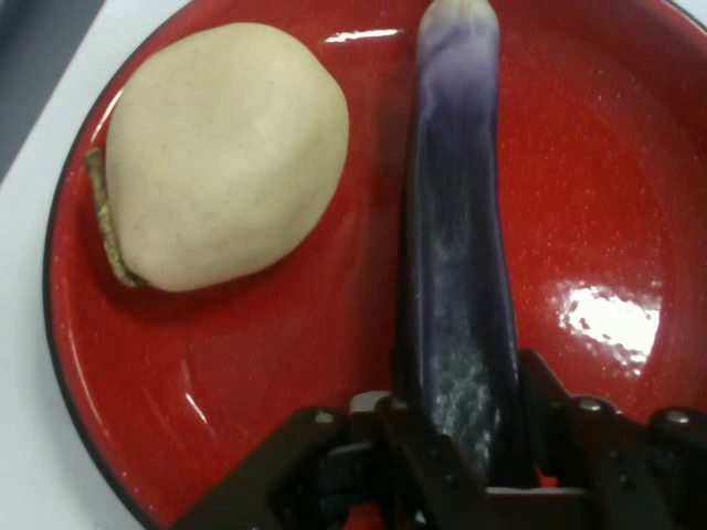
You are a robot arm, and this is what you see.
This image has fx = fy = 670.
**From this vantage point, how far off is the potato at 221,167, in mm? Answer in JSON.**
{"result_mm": 191}

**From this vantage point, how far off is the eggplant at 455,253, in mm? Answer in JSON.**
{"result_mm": 186}

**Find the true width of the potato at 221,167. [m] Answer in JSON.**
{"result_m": 0.083}

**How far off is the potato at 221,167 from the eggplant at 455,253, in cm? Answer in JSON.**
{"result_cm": 7.1}

